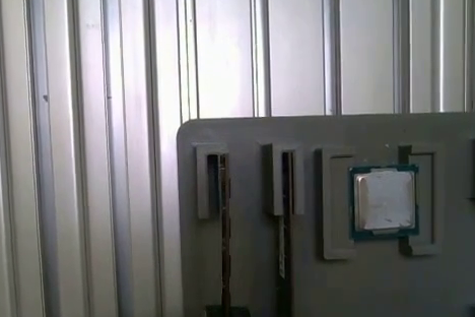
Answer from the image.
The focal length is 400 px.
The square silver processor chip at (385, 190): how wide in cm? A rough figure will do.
approximately 3 centimetres

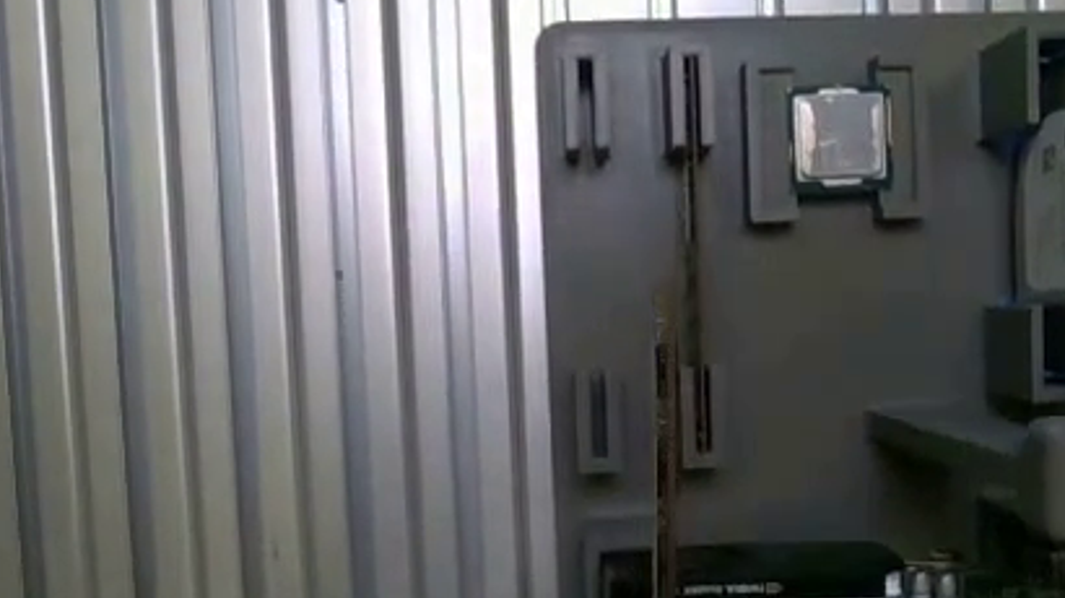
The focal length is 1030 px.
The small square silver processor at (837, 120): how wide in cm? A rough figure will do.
approximately 3 centimetres

